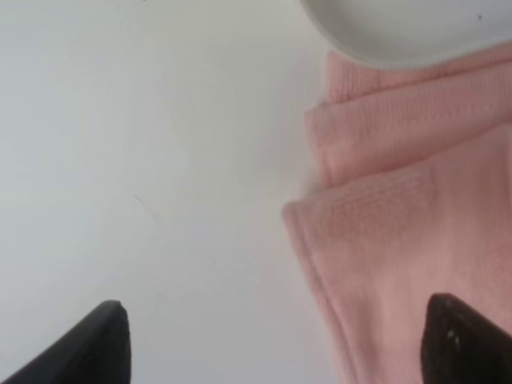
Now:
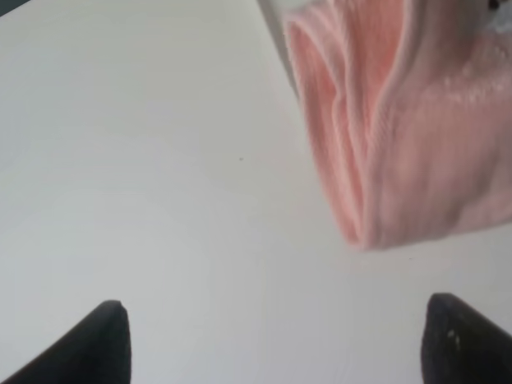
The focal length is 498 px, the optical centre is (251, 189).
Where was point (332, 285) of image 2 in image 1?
[297, 266]
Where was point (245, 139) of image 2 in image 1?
out of view
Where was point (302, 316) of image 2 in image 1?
[236, 313]
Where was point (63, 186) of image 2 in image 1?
out of view
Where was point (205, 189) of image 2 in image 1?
[39, 54]
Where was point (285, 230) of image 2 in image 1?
[212, 157]
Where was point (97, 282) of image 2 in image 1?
out of view
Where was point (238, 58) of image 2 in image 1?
out of view
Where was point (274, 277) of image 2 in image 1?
[187, 243]
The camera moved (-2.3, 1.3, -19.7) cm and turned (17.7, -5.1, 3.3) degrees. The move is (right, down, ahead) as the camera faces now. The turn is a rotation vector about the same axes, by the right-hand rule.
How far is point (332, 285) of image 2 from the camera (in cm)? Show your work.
Same point in image 1: (297, 266)
Lens distortion: small
With the camera's turn undone = (297, 266) rotated by (-17.7, 5.1, -3.3) degrees = (359, 435)
Disparity in y = 435 − 285 = 150 px
Pixels from centre = 435 − 189 = 246 px
Depth = (focal length × move down − pixels from centre × move ahead) / disparity = (498 × 1.3 − 246 × (-19.7)) / 150 = (647.4 − (-4846.2)) / 150 = 5493.6 / 150 = 36.6 cm
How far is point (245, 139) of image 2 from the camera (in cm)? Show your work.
Same point in image 1: out of view, so can't triangulate
Estimated depth ≈ 37.6 cm
